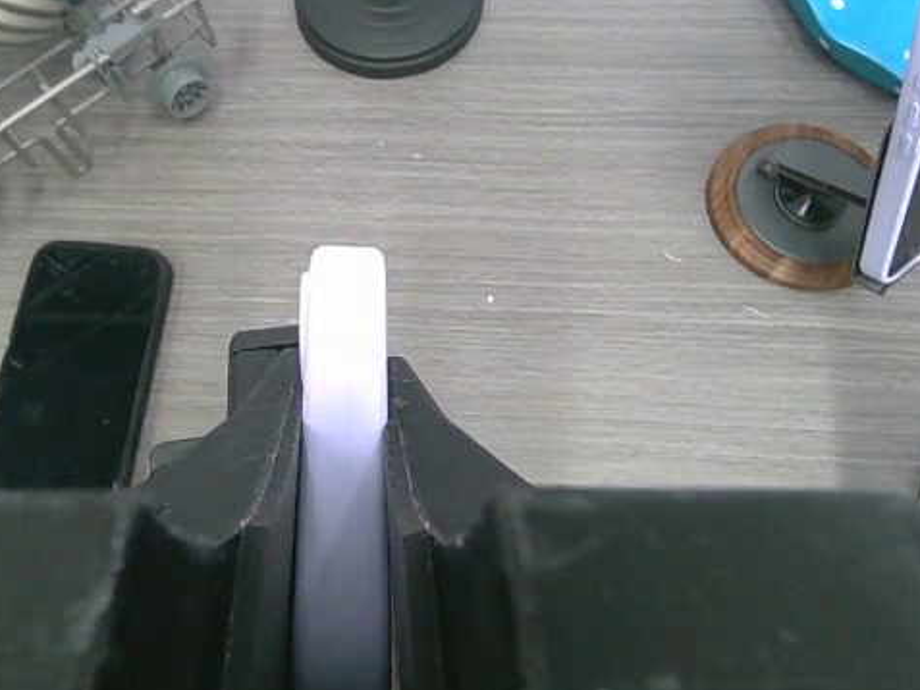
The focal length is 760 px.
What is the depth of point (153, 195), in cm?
41.5
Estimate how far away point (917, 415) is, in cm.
34.6
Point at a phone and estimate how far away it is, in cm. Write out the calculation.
Location: (68, 411)
Edge pixels: (3, 356), (149, 388)
Size in the image = √((149 - 3)² + (388 - 356)²) = 149 px
Real size ≈ 7.8 cm
Distance = focal length · real size / size in the image = 760 · 7.8 / 149 = 39.8 cm
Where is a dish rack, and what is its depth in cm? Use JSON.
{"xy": [135, 6], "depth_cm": 34.1}
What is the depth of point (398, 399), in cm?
11.6
